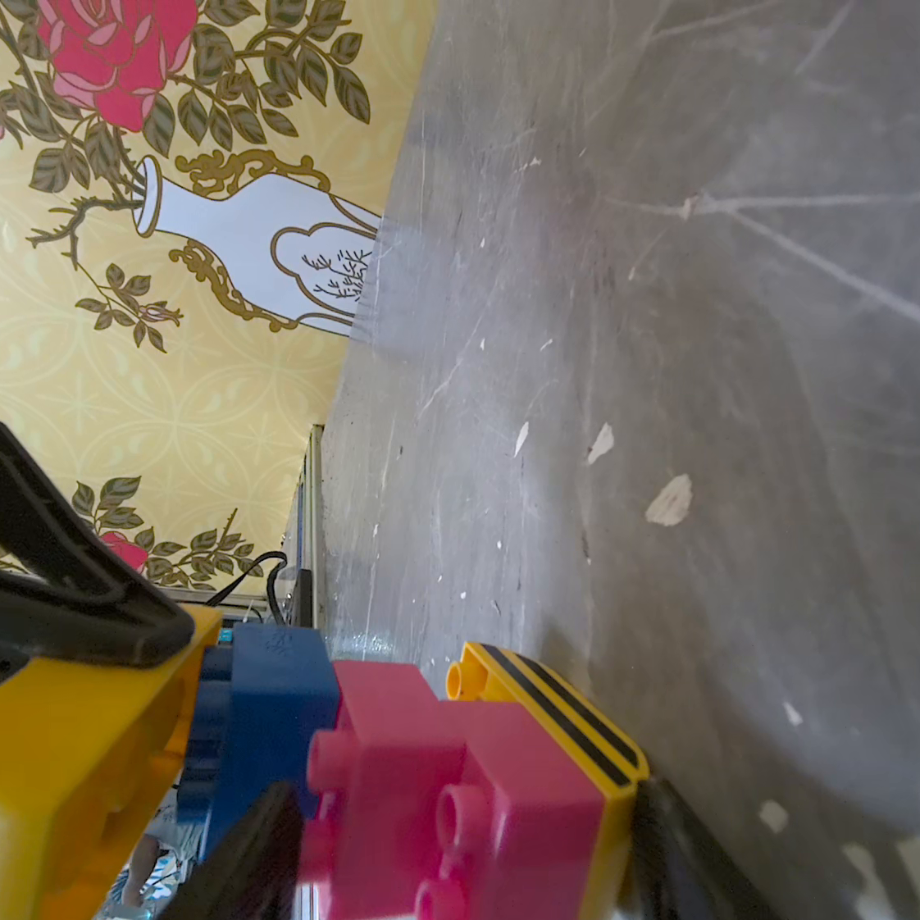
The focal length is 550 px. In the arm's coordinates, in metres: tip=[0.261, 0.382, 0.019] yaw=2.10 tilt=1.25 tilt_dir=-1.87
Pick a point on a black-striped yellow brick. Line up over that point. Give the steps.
Black-striped yellow brick: at (561, 726)
Where the gripper would land: (465, 811)
Gap right in the picture ~ 0.012 m
Gap up in the picture ~ 0.013 m
Picture right, in the arm's axes = (cos(yaw), sin(yaw)) = (cos(2.10), sin(2.10)) = (-0.505, 0.863)
Picture up, in the arm's axes = (-sin(yaw), cos(yaw)) = (-0.863, -0.505)
Move = gap right * picture right + gap up * picture up = 0.012 * (-0.505, 0.863) + 0.013 * (-0.863, -0.505) = (-0.017, 0.004) m
Goal = tip + move = (0.261, 0.382) + (-0.017, 0.004) = (0.244, 0.386) m
Length of the move = sqrt((-0.017)**2 + 0.004**2) = 0.017 m
Lined up to begin with (within 0.02 m)? 0.017 < 0.02, so yes
